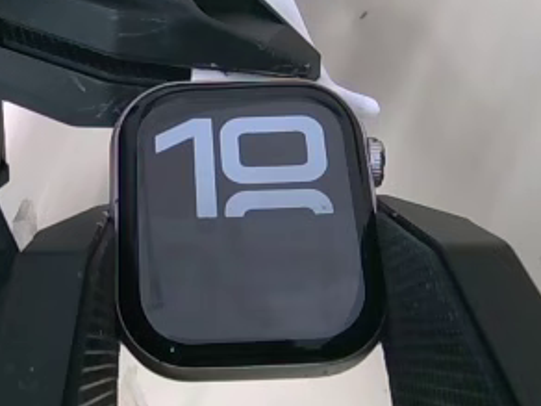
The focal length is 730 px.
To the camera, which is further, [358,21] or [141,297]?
[358,21]

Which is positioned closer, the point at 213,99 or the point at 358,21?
the point at 213,99

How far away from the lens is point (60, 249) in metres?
0.085

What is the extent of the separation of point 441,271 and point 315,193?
0.078 feet

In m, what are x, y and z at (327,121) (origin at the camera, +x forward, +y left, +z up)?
(0.103, -0.008, 0.011)

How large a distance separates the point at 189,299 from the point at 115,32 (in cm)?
3.9

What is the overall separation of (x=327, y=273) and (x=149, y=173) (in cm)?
2.6

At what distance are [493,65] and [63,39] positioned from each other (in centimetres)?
9.0

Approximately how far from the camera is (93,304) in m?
0.077

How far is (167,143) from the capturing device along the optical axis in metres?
0.097

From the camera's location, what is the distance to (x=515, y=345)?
2.71 inches

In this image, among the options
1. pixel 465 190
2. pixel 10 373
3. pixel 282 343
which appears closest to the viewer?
pixel 10 373

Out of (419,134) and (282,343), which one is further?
(419,134)

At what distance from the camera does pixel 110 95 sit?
0.110m

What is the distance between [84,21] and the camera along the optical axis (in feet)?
0.332

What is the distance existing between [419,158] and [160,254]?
0.087m

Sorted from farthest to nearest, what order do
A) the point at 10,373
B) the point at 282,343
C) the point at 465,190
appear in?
the point at 465,190
the point at 282,343
the point at 10,373

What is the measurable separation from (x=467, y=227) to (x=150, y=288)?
0.039 metres

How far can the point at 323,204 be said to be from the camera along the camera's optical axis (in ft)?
0.320

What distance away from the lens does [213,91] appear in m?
0.103

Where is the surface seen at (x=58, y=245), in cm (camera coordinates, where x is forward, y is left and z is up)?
(8.6, 2.6, -0.5)

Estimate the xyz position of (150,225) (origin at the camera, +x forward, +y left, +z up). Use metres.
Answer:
(0.094, 0.016, -0.003)

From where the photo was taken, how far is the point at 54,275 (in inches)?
3.14
